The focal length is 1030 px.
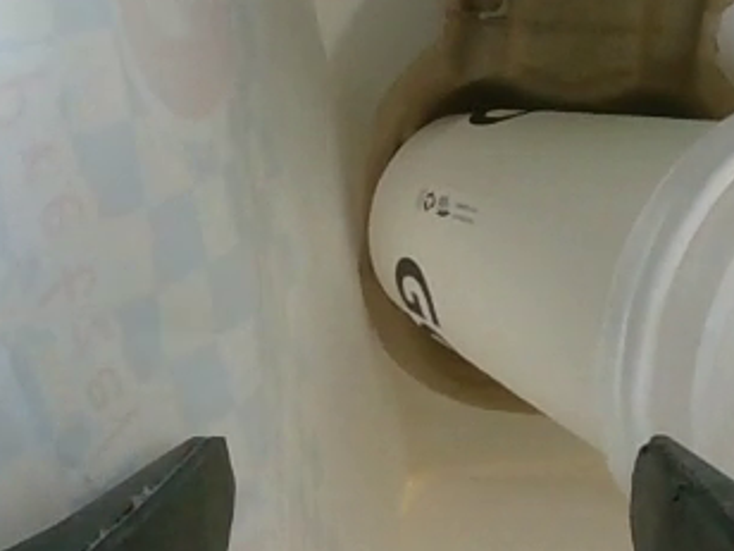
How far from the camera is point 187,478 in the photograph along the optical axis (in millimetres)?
127

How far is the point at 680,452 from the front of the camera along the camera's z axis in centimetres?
13.2

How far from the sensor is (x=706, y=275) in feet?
0.562

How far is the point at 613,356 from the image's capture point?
0.176 metres

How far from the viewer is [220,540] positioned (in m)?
0.143

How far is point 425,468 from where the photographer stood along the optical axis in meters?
0.299

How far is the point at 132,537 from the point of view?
105mm
